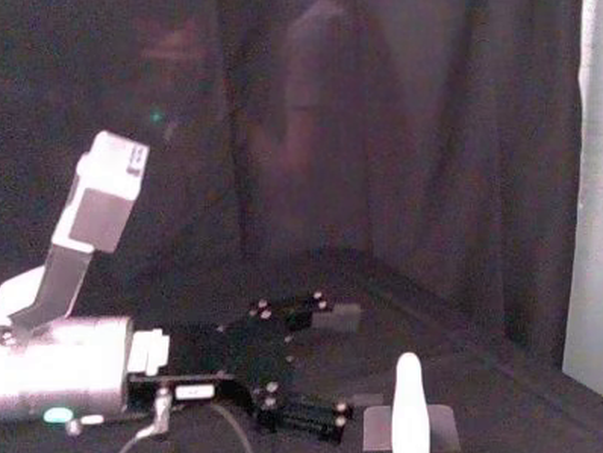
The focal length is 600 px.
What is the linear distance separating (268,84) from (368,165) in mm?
189

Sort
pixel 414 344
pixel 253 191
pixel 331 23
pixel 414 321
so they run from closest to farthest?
pixel 414 344
pixel 414 321
pixel 331 23
pixel 253 191

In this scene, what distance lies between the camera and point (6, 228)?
77.4cm

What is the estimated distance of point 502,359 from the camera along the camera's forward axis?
1.936ft

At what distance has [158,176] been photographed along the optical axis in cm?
80.4

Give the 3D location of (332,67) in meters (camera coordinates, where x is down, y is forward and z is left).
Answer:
(-0.218, 0.807, -0.043)

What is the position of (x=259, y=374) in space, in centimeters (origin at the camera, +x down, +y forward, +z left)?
(9.1, 37.7, 2.5)

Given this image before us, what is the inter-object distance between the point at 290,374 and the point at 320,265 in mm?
483

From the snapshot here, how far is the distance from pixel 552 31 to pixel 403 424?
30.93 inches

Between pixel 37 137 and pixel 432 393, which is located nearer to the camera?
pixel 432 393

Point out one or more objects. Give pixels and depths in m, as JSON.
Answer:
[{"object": "spoon handle", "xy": [409, 418], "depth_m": 0.140}]

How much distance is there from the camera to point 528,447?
1.512 feet

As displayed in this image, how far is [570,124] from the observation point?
2.647 feet

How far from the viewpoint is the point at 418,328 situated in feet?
2.19

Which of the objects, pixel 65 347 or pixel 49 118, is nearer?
pixel 65 347

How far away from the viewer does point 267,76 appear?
0.79 m

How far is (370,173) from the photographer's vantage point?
0.87 m

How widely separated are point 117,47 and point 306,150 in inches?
10.86
